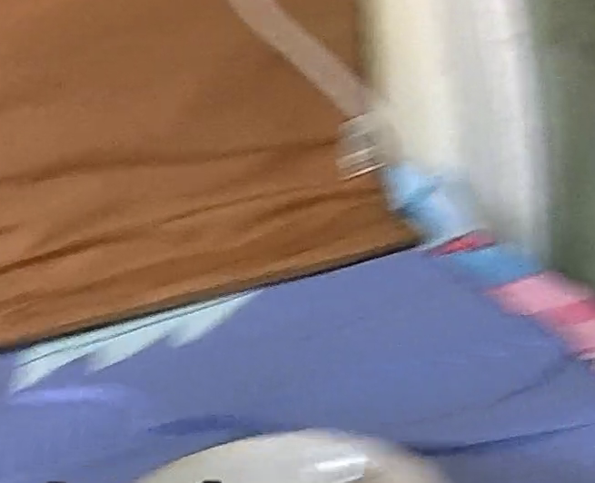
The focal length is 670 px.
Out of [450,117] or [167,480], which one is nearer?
[167,480]

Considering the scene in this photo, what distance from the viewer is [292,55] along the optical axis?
55.4 centimetres

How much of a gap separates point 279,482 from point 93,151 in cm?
35.7

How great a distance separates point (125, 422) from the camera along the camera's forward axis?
1.013 ft

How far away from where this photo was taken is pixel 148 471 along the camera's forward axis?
10.50 inches

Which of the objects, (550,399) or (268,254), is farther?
(268,254)

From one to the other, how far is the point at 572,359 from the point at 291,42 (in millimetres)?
353

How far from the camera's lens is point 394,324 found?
37.3 cm

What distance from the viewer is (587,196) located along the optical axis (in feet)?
1.771

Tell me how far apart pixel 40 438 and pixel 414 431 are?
0.588 ft

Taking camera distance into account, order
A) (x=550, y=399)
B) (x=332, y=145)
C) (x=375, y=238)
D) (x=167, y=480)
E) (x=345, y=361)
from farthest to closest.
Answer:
(x=332, y=145), (x=375, y=238), (x=345, y=361), (x=550, y=399), (x=167, y=480)

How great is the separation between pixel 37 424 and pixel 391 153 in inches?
16.15

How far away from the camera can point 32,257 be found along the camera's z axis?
1.670 feet

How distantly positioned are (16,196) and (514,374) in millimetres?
390

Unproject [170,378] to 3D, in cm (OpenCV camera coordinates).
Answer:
(-6.8, 7.3, 35.5)

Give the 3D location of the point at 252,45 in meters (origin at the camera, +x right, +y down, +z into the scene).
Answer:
(-0.031, -0.159, 0.539)

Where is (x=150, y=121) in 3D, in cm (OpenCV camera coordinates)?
(-11.3, -9.6, 52.2)

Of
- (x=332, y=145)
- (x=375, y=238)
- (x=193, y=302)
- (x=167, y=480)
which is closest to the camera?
(x=167, y=480)

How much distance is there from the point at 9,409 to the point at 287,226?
28.2 cm

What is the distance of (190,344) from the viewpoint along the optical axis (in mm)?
395

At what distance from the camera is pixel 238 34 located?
1.749 feet

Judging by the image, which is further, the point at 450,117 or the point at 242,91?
the point at 450,117

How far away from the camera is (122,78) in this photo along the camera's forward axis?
507 mm
